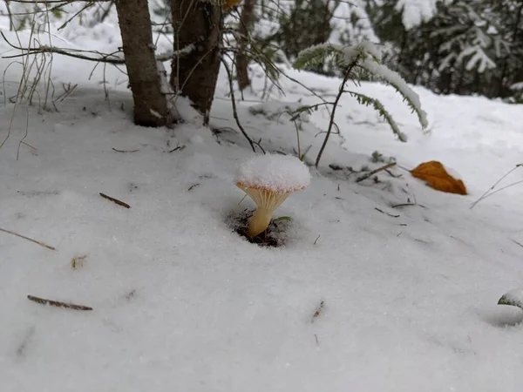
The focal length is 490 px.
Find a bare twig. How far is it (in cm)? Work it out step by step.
Location: (335, 107)
Edges: (315, 166), (356, 56)
Size in pixels = √((356 - 315)² + (166 - 56)²) = 117 px
Real size ≈ 13.6 cm
Distance from the camera = focal length · real size / size in pixels = 490 · 13.6 / 117 = 57.0 cm
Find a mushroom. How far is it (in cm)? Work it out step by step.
Location: (270, 185)
Edges: (247, 234), (288, 156)
Size in pixels = √((288 - 247)² + (234 - 156)²) = 88 px
Real size ≈ 7.2 cm
Distance from the camera = focal length · real size / size in pixels = 490 · 7.2 / 88 = 40.1 cm
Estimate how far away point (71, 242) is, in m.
0.372
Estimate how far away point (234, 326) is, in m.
0.339
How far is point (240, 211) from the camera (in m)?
0.477
